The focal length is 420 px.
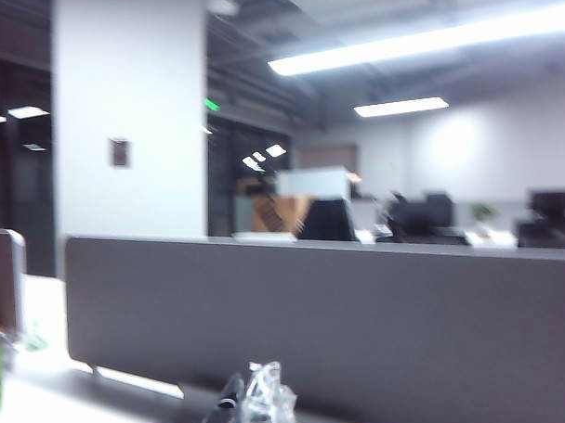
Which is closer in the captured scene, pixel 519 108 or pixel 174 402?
pixel 174 402

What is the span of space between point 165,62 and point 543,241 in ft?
8.76

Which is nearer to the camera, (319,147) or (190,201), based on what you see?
(190,201)

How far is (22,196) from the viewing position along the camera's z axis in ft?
13.18

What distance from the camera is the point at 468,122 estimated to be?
622.3 centimetres

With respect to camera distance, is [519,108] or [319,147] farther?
[319,147]

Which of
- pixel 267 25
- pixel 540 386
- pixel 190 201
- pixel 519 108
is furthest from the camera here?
pixel 519 108

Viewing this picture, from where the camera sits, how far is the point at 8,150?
396.6cm

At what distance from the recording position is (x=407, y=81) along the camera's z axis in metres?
6.72

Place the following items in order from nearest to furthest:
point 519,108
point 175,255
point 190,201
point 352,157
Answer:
point 175,255
point 190,201
point 519,108
point 352,157

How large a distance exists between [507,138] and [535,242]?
13.159 feet

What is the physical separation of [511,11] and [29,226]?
4.91 m

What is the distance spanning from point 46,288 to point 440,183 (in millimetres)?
5686

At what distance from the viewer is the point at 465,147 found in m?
6.24

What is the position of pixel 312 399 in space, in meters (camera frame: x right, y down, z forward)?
(0.051, 0.318, 0.715)

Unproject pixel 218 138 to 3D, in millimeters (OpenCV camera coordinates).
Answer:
(-935, -1072, 6219)

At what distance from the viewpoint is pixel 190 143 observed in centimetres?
307.7

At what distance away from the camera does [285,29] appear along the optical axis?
4476 millimetres

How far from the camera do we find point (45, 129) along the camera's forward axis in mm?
4140

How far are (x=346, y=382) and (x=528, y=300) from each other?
301 millimetres

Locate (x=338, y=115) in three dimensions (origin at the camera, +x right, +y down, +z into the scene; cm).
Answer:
(96.4, -164.8, 724.1)

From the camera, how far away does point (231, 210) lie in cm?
632.7

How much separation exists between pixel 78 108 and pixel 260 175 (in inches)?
159.34
